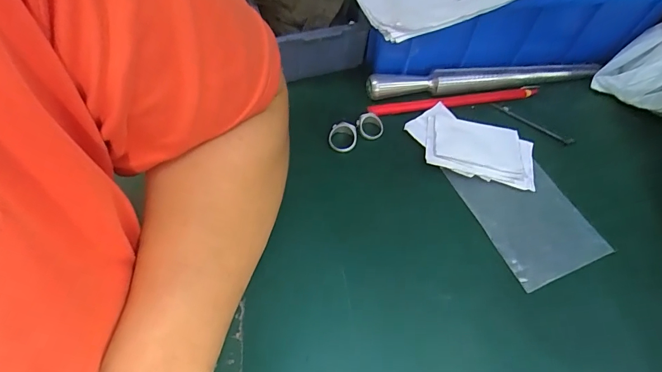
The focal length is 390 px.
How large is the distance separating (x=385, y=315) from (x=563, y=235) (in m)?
0.15

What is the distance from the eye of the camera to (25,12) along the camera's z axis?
11.7 cm

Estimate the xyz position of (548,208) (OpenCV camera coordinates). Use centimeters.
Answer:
(17.0, 1.7, 30.3)

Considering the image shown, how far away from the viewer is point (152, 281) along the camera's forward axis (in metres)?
0.20

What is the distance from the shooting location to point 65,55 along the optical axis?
0.439 feet

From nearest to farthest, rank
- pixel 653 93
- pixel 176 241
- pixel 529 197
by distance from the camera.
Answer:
pixel 176 241 → pixel 529 197 → pixel 653 93

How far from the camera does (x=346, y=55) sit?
345 mm

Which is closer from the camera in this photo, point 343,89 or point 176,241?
point 176,241

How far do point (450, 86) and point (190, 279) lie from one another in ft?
0.90

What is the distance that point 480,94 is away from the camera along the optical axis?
0.36 meters

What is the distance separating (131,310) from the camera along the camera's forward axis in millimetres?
190

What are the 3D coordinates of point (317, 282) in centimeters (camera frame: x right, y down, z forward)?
(-0.9, 6.5, 26.1)

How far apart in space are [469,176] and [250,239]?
18.0 centimetres

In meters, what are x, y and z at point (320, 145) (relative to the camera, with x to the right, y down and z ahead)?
(-0.009, -0.034, 0.331)

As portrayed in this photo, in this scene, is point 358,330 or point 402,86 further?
point 402,86

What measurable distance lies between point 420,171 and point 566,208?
0.12 metres

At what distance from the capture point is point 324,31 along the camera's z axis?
32.0 cm

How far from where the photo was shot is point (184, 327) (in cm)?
19.3

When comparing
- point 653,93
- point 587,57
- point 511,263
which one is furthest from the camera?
point 587,57

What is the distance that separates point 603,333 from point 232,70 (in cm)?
28.1

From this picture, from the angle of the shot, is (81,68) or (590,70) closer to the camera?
(81,68)

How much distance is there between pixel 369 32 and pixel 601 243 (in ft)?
0.79

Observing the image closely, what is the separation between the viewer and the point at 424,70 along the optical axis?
35.2 centimetres
